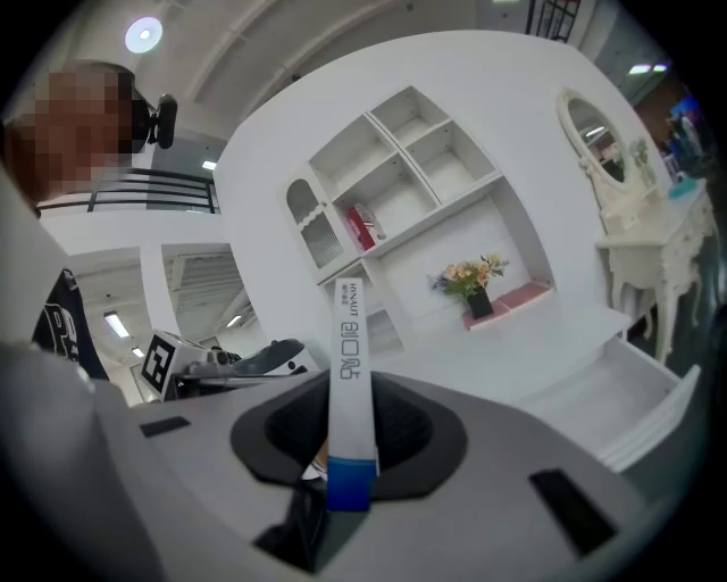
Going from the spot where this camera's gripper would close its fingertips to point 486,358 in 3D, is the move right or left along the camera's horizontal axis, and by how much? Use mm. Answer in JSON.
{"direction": "right", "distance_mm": 419}

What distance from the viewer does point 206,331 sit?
15.485ft

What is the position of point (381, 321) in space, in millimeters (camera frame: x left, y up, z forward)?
(-156, -192, 1055)

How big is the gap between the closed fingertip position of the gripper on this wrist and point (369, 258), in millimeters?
775

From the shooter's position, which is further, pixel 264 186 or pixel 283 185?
pixel 264 186

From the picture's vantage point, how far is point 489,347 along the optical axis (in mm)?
482

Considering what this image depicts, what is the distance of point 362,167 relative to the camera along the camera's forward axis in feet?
2.977

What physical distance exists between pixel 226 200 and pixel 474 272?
8.001 ft

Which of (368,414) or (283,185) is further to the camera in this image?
(283,185)

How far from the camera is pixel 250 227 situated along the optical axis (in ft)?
4.754

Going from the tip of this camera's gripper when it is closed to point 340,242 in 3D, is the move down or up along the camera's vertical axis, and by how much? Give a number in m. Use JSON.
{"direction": "up", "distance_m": 0.279}

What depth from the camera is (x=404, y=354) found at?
789 millimetres

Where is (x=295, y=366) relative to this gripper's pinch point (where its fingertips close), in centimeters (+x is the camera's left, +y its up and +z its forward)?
(35.9, -40.9, 85.3)

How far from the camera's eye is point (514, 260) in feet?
2.221

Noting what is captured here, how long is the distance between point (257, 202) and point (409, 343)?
168.7cm

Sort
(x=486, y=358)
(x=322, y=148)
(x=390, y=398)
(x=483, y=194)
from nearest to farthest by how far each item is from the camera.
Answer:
(x=390, y=398) < (x=486, y=358) < (x=483, y=194) < (x=322, y=148)

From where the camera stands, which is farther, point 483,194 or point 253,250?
point 253,250

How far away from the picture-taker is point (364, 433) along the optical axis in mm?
78

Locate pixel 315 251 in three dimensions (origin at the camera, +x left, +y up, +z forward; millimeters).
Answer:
(220, 208, 893)

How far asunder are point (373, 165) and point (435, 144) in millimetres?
379

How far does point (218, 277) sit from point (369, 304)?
9.302ft

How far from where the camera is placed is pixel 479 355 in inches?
18.83

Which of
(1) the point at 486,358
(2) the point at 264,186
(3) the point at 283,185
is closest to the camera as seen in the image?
(1) the point at 486,358

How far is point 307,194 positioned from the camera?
93.0cm

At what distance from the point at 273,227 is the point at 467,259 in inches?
55.86

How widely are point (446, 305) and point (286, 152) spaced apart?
1631 millimetres

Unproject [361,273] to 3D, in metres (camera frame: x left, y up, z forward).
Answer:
(-0.034, 0.107, 1.062)
